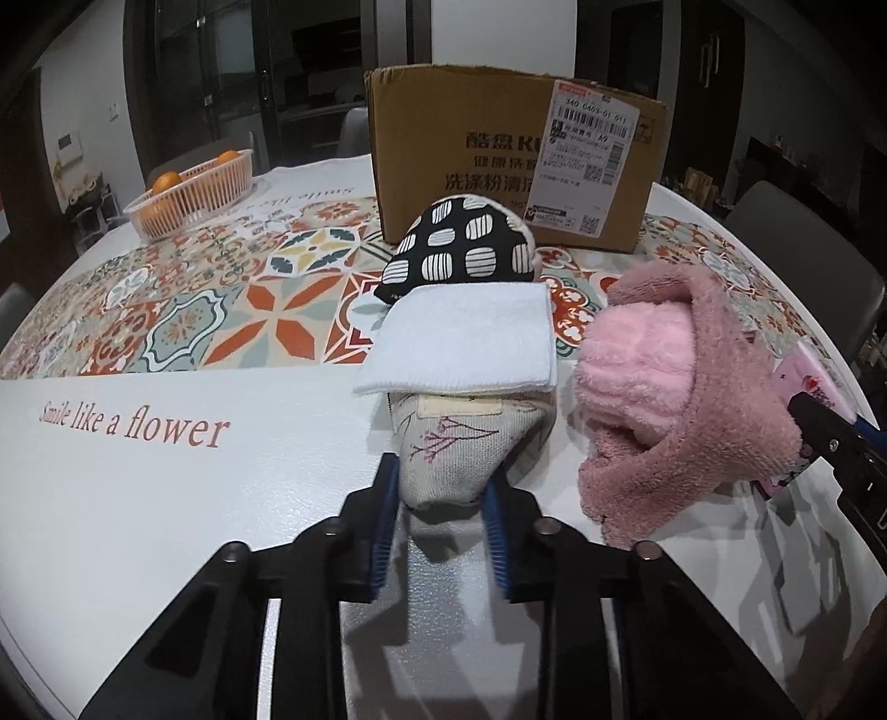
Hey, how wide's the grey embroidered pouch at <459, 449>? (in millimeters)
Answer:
34
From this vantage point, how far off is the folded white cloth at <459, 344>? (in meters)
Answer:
0.124
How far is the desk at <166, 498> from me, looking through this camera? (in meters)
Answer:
0.120
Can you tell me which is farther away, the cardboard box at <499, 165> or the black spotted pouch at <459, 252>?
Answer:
cardboard box
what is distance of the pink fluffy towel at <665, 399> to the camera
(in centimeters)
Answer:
9.7
